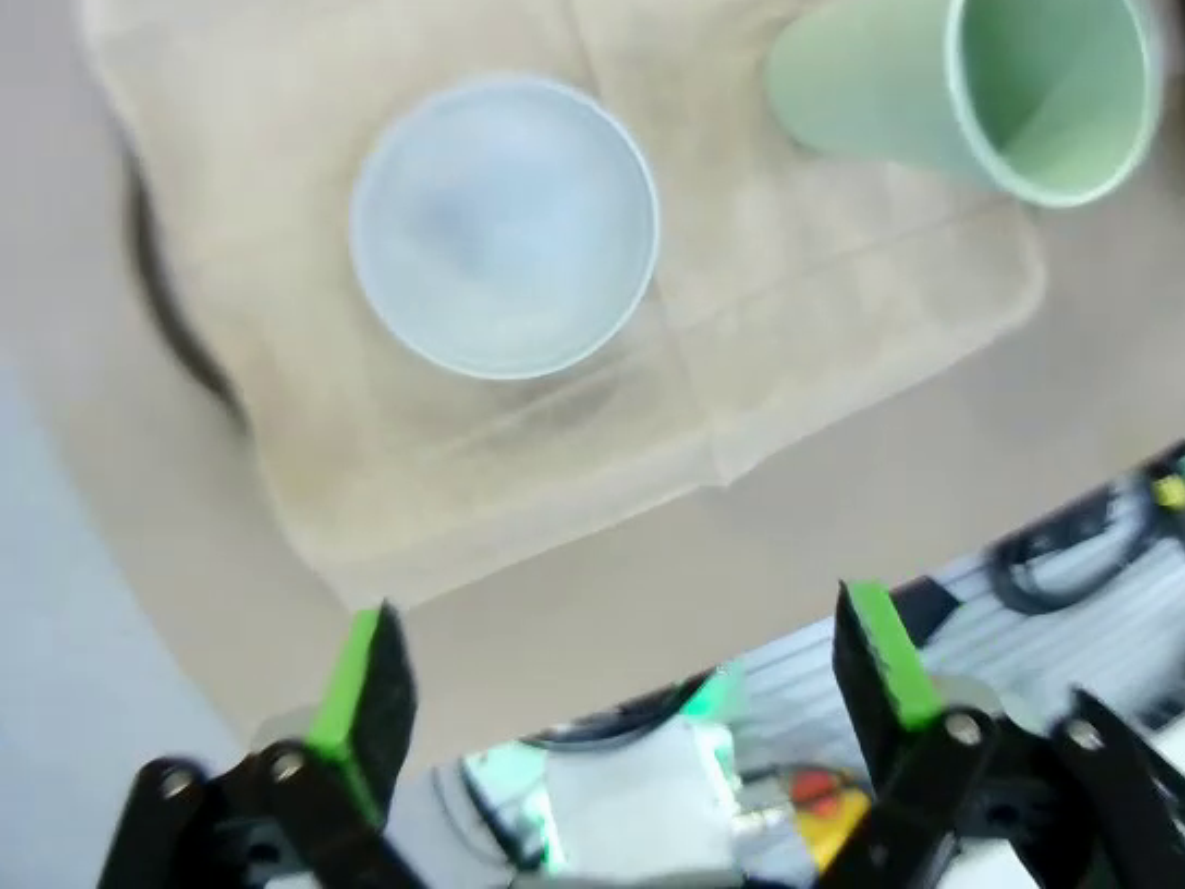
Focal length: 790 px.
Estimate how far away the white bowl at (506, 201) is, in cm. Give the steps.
Actual span ≈ 12.5 cm
Edge pixels: (505, 77), (505, 378)
Span in pixels = 378 − 77 = 301 px
Depth = focal length × actual span ÷ span in pixels = 790 × 12.5 ÷ 301 = 32.8 cm
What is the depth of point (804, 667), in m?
0.646
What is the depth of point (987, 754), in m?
0.092
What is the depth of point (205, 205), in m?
0.293
